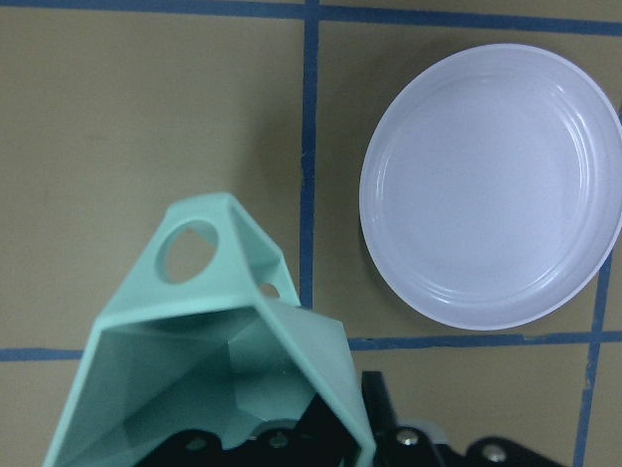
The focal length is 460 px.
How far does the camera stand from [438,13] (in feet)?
1.052

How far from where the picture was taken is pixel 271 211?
1.098 ft

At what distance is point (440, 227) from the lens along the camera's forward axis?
0.342 m

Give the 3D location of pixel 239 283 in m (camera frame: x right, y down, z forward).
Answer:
(-0.024, 0.017, 0.155)

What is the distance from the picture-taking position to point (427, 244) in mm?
343

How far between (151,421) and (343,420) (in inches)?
3.12

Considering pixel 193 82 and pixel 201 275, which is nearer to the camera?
pixel 201 275

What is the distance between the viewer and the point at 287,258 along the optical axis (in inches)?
13.48

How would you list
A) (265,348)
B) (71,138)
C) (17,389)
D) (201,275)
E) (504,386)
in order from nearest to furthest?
1. (201,275)
2. (265,348)
3. (71,138)
4. (17,389)
5. (504,386)

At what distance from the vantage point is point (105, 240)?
32.8 centimetres

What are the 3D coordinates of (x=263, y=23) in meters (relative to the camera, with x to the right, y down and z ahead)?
(-0.032, -0.142, 0.311)

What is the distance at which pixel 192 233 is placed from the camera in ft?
1.090

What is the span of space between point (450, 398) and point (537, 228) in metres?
0.153

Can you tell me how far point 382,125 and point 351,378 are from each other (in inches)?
8.33

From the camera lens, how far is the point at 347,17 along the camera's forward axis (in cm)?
31.6

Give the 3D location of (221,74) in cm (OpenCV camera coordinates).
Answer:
(-6.1, -10.9, 31.5)

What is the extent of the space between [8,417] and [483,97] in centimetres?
42.2

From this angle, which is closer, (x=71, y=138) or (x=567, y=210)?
(x=71, y=138)

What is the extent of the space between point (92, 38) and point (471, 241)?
0.982 feet

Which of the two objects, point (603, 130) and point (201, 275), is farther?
point (603, 130)

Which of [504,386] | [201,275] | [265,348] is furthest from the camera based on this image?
[504,386]

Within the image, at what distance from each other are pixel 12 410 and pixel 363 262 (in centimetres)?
28.6

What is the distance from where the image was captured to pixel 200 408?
188 mm
